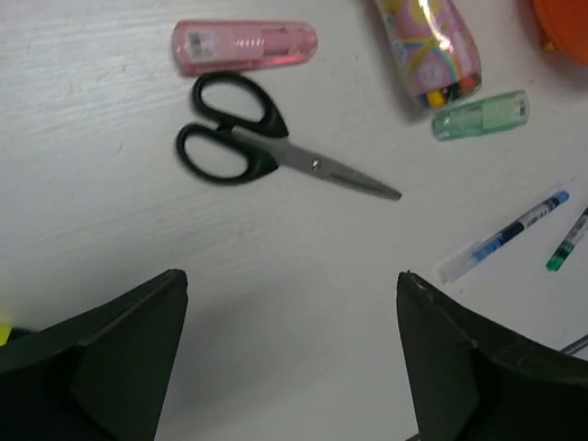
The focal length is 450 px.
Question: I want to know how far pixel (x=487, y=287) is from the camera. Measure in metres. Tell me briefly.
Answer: The range from the camera to pixel (x=487, y=287) is 0.358 metres.

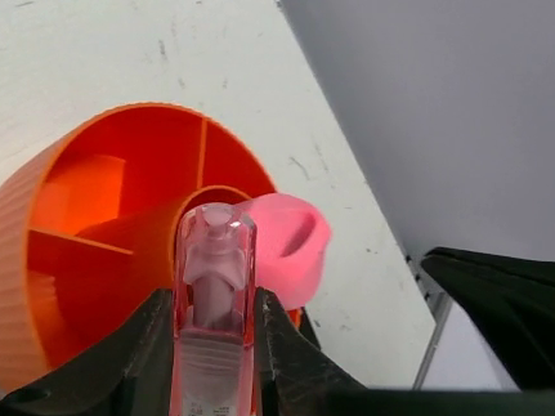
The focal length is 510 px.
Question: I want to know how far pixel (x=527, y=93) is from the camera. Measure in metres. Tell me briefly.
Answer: The range from the camera to pixel (x=527, y=93) is 0.489 metres.

